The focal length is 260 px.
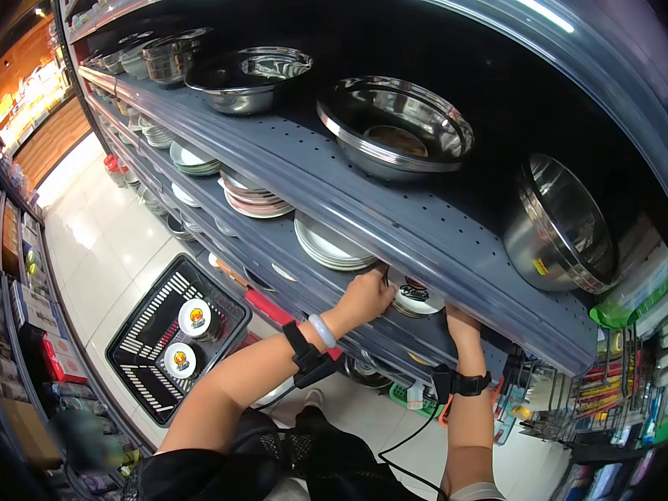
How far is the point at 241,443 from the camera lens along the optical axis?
0.37 meters

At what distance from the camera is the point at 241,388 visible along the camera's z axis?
26.8 centimetres

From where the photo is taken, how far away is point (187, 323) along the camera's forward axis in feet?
2.39

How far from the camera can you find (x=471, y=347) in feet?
1.11

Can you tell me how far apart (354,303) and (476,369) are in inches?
9.02

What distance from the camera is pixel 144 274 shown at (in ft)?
4.56

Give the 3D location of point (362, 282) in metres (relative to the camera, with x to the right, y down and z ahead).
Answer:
(0.043, 0.048, 0.387)

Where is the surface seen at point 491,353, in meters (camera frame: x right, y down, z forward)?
(0.329, 0.222, 0.435)

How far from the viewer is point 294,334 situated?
1.102 ft

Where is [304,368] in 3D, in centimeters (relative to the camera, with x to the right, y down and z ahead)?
(-4.1, 16.6, 33.3)

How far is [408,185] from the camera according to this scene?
0.29 metres

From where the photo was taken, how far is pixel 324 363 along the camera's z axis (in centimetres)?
35.9

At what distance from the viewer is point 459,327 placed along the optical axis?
0.36 metres
